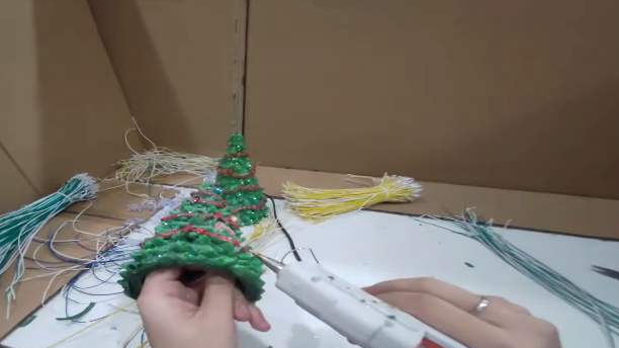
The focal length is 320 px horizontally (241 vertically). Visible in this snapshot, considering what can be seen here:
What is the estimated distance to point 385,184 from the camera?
0.599m

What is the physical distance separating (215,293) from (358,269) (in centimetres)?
26.3

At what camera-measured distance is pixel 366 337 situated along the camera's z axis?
0.144 m

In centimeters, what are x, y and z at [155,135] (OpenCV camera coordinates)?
(-35.5, -12.3, 71.5)

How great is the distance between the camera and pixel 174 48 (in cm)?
61.0

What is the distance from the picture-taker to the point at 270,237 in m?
0.443

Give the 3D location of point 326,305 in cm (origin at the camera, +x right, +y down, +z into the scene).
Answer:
(0.9, 8.6, 15.5)

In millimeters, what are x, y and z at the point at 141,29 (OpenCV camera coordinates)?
(-307, -349, 594)

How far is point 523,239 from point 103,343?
1.858ft

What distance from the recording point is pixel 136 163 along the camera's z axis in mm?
624

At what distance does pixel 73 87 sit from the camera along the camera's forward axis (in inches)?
19.60

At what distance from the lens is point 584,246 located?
0.538 metres

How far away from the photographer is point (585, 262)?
496mm

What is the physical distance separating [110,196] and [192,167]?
0.642 feet

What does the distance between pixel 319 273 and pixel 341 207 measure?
37.3 centimetres

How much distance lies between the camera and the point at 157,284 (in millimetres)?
168
